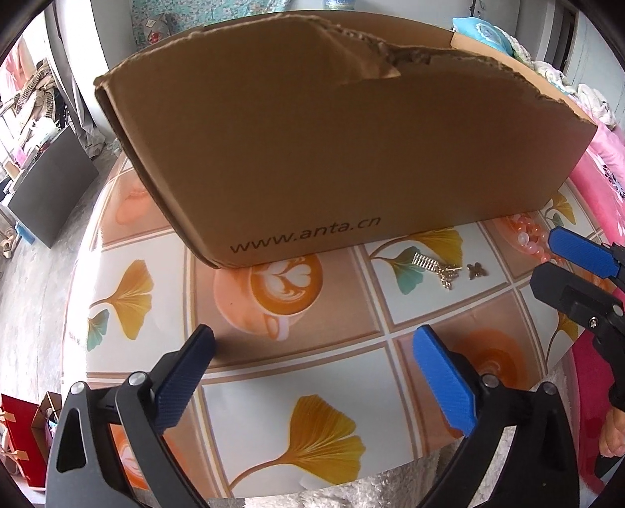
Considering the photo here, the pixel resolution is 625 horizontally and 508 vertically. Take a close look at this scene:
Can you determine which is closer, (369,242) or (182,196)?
(182,196)

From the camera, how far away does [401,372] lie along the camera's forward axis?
0.103 metres

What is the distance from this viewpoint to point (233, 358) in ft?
0.354

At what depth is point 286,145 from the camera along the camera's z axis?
0.239 ft

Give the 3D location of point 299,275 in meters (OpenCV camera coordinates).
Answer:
(-0.007, 0.012, 0.132)

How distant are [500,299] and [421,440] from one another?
9.7 centimetres

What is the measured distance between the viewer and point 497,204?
0.134m

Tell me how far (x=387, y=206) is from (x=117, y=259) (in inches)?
7.03

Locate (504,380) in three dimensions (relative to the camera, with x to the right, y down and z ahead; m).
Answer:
(0.111, 0.071, 0.094)

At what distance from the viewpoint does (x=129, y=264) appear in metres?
0.134

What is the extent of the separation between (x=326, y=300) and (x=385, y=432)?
0.241 ft

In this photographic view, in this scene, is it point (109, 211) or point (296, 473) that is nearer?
point (296, 473)

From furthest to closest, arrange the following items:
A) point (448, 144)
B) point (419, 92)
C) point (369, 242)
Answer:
point (369, 242)
point (448, 144)
point (419, 92)

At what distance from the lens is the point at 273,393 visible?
100 millimetres

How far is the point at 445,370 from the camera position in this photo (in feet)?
0.239

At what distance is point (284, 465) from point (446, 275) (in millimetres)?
134

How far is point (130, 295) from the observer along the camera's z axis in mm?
123
